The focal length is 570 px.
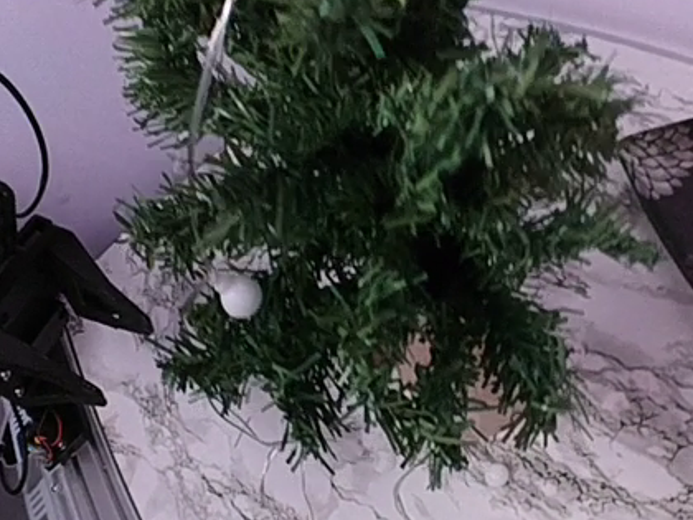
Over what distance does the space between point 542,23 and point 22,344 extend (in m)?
0.692

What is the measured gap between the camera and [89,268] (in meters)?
0.309

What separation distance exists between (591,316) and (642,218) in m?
0.104

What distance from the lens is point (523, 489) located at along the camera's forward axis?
1.068ft

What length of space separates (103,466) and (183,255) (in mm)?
364

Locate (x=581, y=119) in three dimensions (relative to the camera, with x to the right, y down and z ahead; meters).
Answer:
(0.068, -0.042, 0.154)

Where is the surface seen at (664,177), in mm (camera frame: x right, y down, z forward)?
(263, -73, 421)

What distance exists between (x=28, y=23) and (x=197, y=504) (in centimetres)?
58.9

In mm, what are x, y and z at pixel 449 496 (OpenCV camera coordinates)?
(66, 153, 344)

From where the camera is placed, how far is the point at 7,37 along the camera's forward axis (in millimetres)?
587

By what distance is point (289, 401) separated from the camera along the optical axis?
0.617 feet

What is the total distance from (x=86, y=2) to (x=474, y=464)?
68.1cm

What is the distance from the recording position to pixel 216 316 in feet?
0.688

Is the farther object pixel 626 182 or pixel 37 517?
pixel 37 517

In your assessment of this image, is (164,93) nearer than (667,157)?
Yes

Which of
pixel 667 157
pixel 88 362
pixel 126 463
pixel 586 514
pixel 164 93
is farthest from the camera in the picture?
pixel 88 362

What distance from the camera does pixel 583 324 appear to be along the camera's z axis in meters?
0.383

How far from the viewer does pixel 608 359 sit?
0.358 m

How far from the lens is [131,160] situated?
0.756 m

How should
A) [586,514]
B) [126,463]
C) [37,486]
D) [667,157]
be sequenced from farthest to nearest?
[37,486], [126,463], [667,157], [586,514]

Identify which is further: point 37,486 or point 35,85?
point 35,85

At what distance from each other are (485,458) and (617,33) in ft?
1.810

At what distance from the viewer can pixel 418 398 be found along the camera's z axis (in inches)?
7.08
